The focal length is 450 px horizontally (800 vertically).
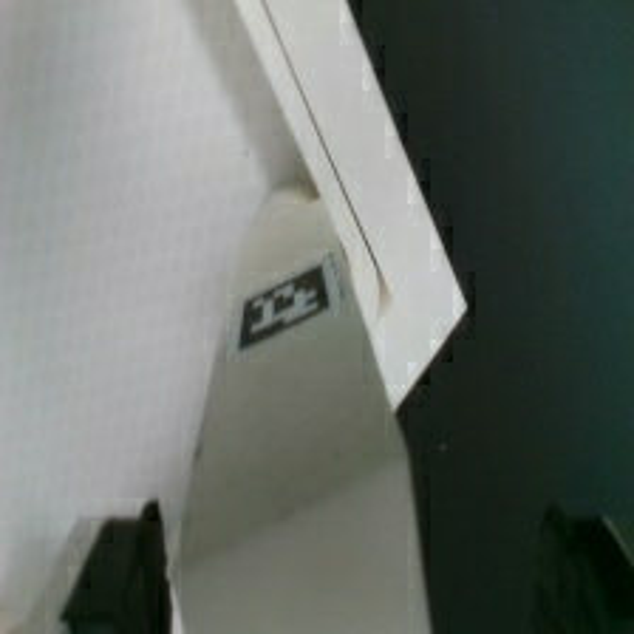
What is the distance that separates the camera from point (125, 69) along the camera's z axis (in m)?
0.17

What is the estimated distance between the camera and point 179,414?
0.19m

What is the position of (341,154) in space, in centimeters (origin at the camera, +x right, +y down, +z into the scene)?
(0.7, -3.0, 15.3)

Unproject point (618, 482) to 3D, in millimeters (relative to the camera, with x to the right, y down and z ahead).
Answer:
(148, 48, 223)

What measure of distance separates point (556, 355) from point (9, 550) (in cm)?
24.9

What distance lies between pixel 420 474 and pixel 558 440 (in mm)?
68

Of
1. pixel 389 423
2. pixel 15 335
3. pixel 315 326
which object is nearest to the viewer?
pixel 389 423

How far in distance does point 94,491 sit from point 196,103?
4.10 inches

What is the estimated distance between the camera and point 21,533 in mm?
193

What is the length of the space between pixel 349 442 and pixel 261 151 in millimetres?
125

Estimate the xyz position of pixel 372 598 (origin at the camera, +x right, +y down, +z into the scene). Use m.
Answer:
(0.007, 0.022, 0.060)

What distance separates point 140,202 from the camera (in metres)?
0.17

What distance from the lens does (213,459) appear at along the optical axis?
0.237 feet

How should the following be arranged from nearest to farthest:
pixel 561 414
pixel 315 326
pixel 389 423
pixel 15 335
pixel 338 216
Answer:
pixel 389 423 < pixel 315 326 < pixel 338 216 < pixel 15 335 < pixel 561 414

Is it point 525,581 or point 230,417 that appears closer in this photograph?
point 230,417

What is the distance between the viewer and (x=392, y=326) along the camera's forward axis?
6.55 inches

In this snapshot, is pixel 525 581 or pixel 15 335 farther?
pixel 525 581

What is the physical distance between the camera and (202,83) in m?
0.17

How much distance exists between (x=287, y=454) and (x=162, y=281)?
0.428ft

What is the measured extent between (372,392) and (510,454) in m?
0.17

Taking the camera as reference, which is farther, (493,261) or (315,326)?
(493,261)

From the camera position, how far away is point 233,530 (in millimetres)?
59

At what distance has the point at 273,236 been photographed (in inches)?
5.93
